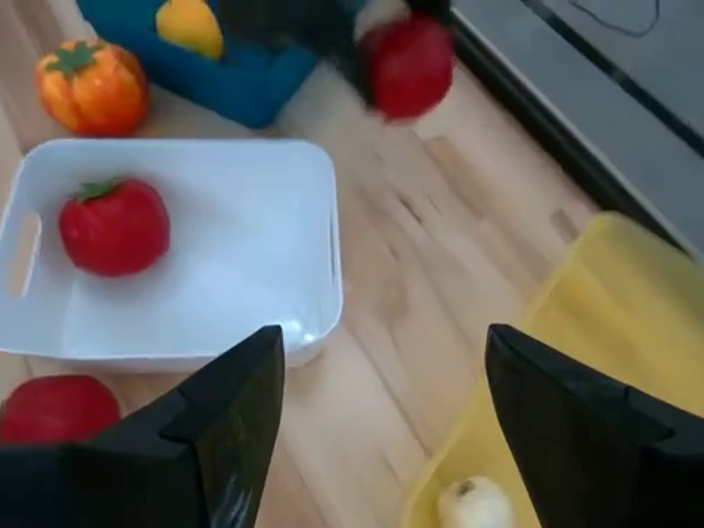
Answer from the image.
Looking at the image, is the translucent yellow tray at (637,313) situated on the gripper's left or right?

right

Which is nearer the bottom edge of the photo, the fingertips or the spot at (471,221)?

the fingertips

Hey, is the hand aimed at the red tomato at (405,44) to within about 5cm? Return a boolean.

false

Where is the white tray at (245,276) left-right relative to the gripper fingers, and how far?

7.9cm left

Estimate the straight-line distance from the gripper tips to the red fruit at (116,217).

24.8cm

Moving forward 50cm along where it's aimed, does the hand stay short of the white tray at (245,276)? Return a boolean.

false

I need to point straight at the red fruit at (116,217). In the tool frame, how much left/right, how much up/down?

15.0cm left, 2.2cm down

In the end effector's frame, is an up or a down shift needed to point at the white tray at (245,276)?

down

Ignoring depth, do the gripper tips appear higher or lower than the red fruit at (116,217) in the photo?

lower

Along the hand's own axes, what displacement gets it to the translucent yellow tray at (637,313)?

22.1cm right, 10.9cm down, 23.8cm forward

